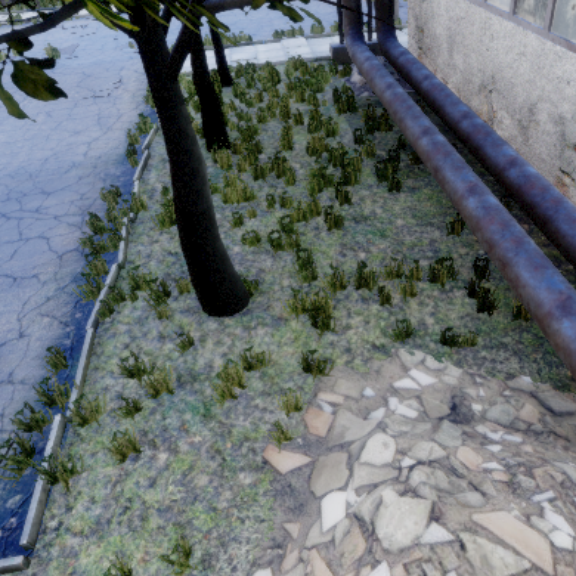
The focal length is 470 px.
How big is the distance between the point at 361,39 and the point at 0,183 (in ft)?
32.5

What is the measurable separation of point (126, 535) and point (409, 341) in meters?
3.89

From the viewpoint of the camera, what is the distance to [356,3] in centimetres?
1280

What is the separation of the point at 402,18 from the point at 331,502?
21.1m

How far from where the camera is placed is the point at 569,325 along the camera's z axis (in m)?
4.61

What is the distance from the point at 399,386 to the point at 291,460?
157 cm

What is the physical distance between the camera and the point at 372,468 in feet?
15.2

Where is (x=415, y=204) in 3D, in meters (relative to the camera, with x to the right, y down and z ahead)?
(2.51, -1.63, 8.85)

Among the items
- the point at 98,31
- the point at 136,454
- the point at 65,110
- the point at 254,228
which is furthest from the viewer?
the point at 98,31

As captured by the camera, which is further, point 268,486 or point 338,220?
point 338,220

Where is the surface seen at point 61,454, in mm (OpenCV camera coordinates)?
(-2553, 1905, 6068)

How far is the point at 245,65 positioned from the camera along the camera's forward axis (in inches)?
616

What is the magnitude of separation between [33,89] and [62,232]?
6.53m

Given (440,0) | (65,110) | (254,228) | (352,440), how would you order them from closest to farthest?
(352,440), (254,228), (440,0), (65,110)

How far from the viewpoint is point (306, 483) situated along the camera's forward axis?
520 cm

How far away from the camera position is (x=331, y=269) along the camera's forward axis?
7185mm

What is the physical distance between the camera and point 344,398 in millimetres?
5893

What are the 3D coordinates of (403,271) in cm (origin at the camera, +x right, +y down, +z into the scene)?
(185, -27, 723)

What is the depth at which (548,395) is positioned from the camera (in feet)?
17.7

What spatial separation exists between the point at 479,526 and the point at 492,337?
123 inches

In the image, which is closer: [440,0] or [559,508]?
[559,508]

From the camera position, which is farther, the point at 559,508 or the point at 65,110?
the point at 65,110

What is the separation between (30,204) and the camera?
35.5 ft
